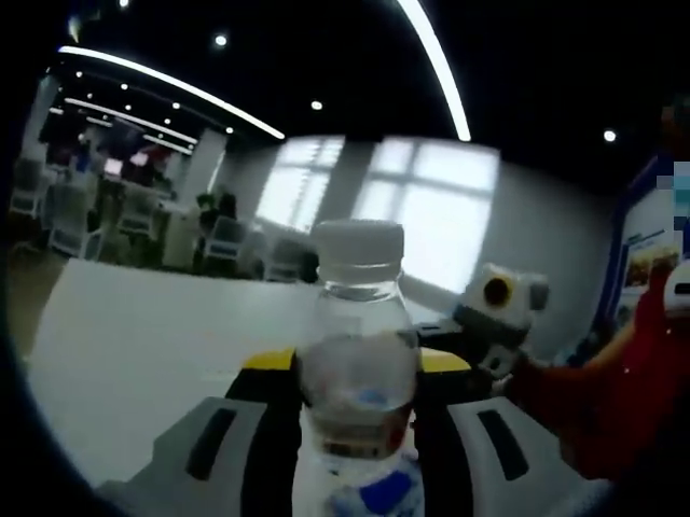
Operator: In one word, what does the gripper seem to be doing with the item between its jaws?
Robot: Grasping
Operator: is point <388, 368> behind point <502, 235> depth-wise
Reply YES or NO.
Robot: NO.
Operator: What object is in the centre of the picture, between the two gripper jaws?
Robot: A plastic bottle
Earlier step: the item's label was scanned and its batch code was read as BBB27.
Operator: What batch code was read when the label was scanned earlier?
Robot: BBB27
Operator: Find the depth of point <187, 176>. Give it in m. Round it. Digits only.
Robot: 4.0
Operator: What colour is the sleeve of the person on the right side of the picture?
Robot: Red
Operator: How much greater is the camera distance to point <220, 178> than to point <204, 339> in m? Round it. Digits only.
Robot: 4.8
Operator: Need depth of point <493, 240> from the camera. Give it in m. Round it. Digits only.
Robot: 2.2
